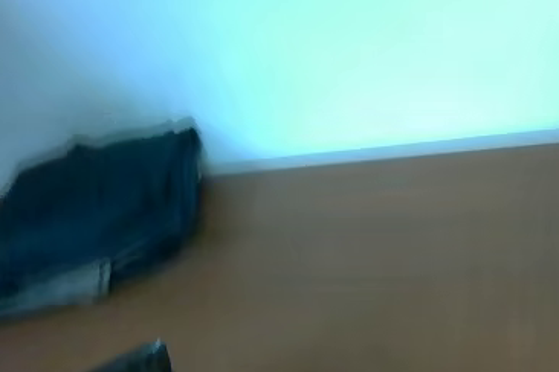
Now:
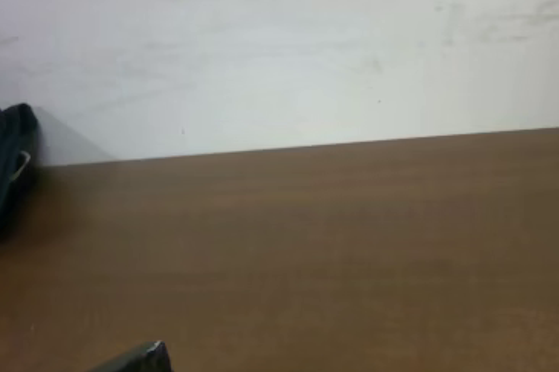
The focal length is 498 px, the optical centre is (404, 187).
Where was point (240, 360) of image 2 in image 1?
[395, 348]
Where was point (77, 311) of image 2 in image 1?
[264, 303]
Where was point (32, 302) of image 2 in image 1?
[230, 295]
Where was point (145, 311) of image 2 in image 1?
[315, 305]
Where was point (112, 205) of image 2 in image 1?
[268, 211]
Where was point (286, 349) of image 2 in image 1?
[429, 341]
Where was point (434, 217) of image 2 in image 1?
[540, 226]
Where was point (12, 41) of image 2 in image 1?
[182, 77]
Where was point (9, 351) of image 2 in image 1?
[225, 333]
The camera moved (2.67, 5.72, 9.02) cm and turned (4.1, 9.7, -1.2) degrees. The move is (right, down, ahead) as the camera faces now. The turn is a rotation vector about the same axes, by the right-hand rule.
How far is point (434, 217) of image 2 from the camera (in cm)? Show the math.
In image 1: (540, 226)
Lens distortion: small
With the camera's turn undone = (540, 226) rotated by (-4.1, -9.7, 1.2) degrees = (452, 262)
Disparity in y = 262 − 217 = 45 px
Pixels from centre = 262 − 187 = 75 px
Depth = (focal length × move down − pixels from centre × move ahead) ÷ disparity = (498 × 5.72 − 75 × 9.02) ÷ 45 = (2848.56 − 676.5) ÷ 45 = 2172.06 ÷ 45 = 48.3 cm
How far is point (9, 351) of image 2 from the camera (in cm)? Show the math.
In image 1: (225, 333)
Lens distortion: too large to triangulate
Estimated depth ≈ 37.0 cm
